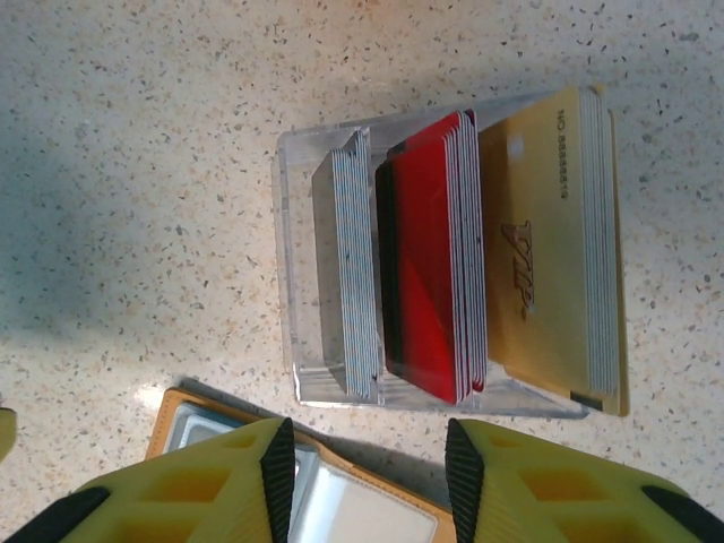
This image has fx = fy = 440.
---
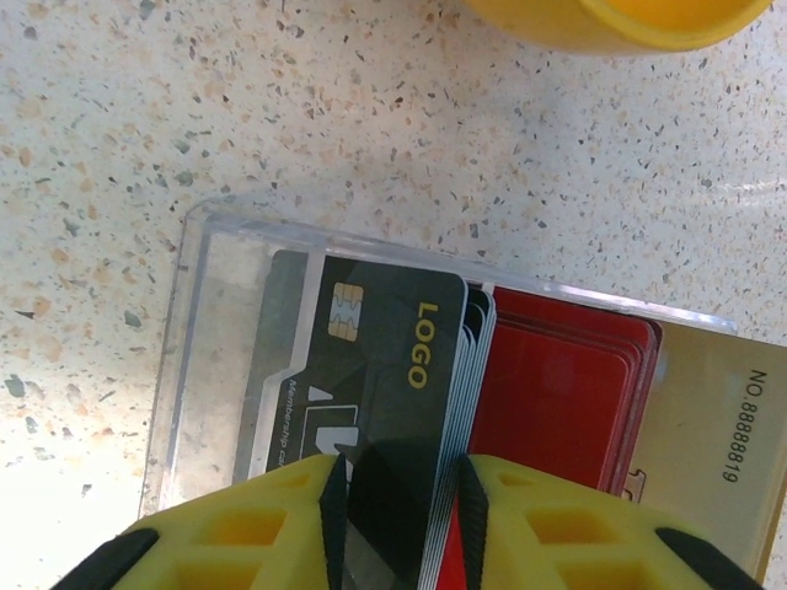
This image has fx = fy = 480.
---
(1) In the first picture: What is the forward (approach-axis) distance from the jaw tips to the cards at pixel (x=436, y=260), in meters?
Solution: 0.064
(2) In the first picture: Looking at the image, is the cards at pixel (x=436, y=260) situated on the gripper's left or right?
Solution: right
